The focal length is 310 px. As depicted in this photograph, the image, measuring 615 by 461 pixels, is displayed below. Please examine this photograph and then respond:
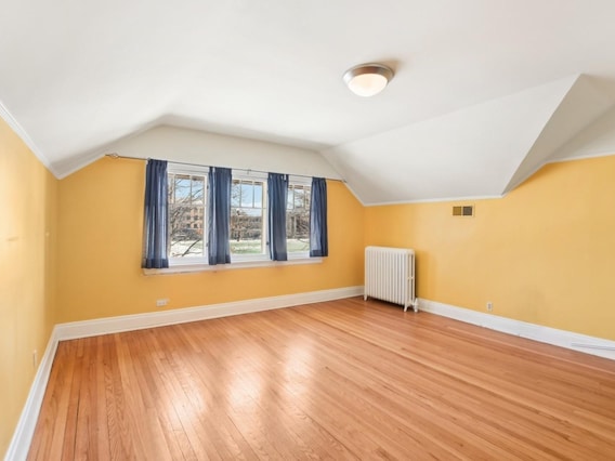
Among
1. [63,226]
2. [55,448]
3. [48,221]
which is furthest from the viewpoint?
[63,226]

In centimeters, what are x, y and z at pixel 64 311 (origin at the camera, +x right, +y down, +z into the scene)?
(-265, 88, 341)

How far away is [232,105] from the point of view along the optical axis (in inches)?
127

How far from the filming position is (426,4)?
1718 mm

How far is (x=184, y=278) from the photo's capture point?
13.4 feet

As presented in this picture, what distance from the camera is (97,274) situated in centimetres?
358

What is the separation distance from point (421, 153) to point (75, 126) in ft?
11.9

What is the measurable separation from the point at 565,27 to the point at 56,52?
8.96 ft

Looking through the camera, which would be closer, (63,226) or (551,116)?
(551,116)

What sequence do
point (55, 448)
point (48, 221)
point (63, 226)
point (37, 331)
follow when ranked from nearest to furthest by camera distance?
point (55, 448) < point (37, 331) < point (48, 221) < point (63, 226)

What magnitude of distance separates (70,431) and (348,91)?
129 inches

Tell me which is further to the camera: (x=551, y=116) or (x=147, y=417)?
(x=551, y=116)

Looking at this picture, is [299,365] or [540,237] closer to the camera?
[299,365]

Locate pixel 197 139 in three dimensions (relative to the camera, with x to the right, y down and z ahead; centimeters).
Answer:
(-147, -123, 415)

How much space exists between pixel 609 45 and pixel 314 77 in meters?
2.05

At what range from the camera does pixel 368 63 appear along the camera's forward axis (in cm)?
235

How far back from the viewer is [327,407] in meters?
2.24

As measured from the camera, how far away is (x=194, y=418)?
210cm

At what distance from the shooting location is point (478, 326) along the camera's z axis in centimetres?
407

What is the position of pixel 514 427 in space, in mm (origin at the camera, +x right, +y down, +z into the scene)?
(1359, 1293, 2003)

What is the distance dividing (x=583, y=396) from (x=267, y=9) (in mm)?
3546

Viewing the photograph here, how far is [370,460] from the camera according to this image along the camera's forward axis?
173cm

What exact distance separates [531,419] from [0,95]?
3.49 meters
